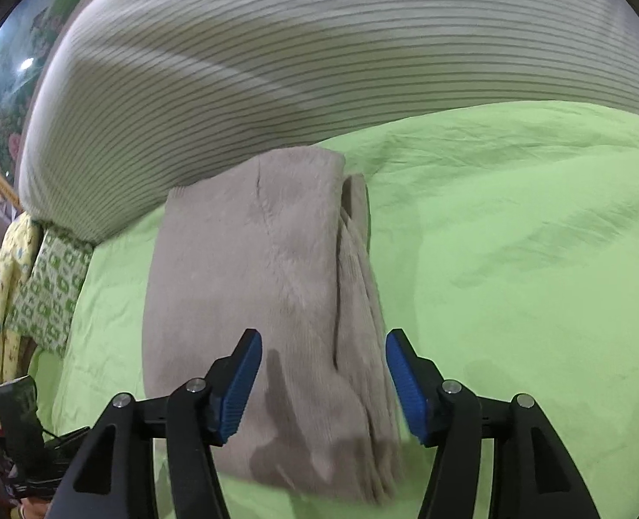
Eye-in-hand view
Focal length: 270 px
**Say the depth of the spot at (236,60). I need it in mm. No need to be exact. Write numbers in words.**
one hundred eighty-five millimetres

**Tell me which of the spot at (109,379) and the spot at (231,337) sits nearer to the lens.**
the spot at (231,337)

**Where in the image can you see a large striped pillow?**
(326,66)

